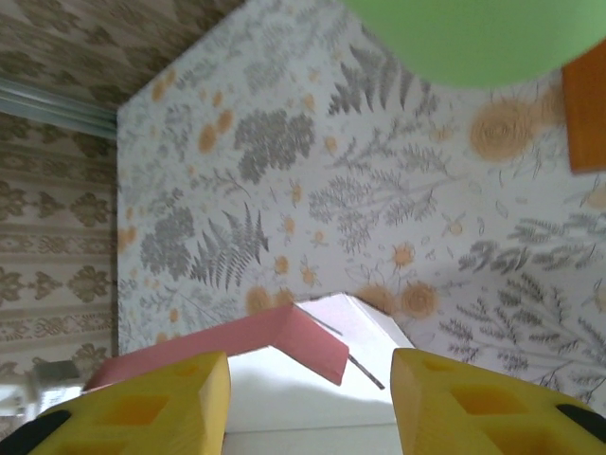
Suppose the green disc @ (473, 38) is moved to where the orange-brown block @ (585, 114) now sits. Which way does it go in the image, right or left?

right

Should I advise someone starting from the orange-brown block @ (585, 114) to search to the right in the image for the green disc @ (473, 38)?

no

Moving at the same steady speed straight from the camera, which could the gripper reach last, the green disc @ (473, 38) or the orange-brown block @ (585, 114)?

the orange-brown block

